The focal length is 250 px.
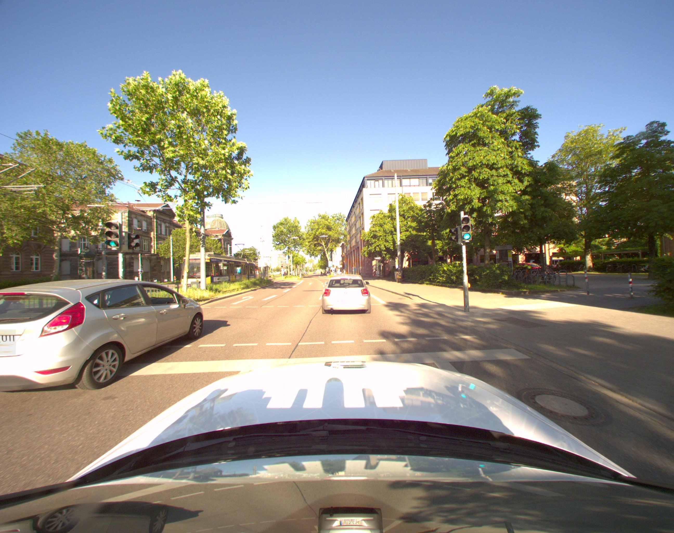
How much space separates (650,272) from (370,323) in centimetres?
785

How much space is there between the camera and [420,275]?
77.1ft

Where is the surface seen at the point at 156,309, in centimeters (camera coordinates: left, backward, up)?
(348, -474, -82)

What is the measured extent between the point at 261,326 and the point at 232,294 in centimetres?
1131

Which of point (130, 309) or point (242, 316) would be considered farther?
point (242, 316)

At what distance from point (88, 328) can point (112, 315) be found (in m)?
0.45

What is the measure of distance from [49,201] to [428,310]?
118 feet

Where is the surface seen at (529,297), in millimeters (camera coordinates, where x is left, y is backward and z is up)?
(-8305, -11189, -1398)

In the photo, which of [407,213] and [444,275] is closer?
[444,275]

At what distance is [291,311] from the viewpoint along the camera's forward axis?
10202 millimetres

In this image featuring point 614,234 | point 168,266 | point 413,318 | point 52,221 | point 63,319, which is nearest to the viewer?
point 63,319

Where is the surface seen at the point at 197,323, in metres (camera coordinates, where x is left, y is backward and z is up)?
(3.39, -5.92, -1.36)

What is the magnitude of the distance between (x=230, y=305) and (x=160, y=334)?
26.1 ft

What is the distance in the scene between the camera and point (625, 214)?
16.0 metres

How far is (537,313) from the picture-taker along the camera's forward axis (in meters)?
7.84

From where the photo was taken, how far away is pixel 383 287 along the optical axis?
2282 cm

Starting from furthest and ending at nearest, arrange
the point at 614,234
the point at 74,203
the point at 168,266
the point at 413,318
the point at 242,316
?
the point at 168,266, the point at 74,203, the point at 614,234, the point at 242,316, the point at 413,318

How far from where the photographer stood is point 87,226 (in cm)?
2907

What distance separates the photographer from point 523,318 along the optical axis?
24.0ft

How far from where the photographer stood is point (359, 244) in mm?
60405

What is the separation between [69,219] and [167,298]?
36877 millimetres

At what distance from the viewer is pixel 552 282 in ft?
46.8

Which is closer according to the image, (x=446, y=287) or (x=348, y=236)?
(x=446, y=287)
